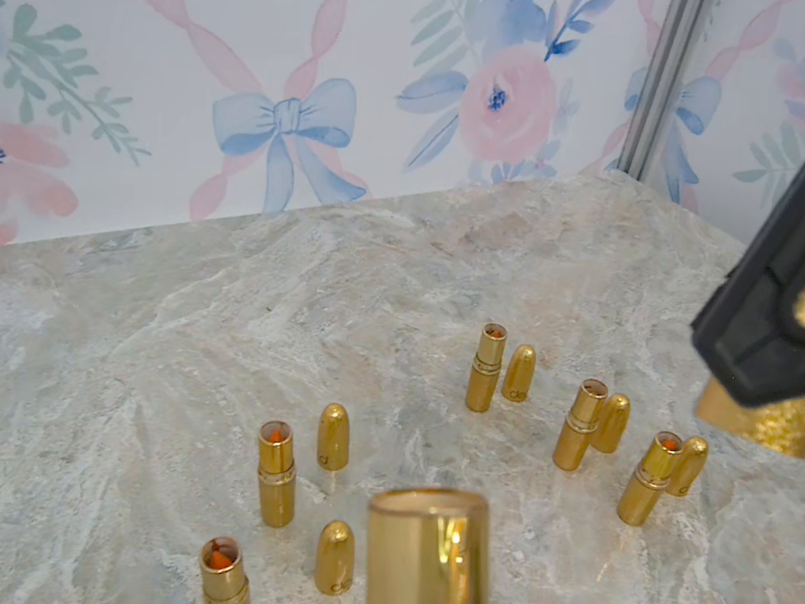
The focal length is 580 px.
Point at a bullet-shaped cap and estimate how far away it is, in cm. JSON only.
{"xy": [333, 438], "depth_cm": 33.8}
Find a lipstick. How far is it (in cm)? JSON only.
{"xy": [425, 600], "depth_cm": 7.1}
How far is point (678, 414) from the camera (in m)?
0.44
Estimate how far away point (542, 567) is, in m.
0.32
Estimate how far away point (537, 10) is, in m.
0.63
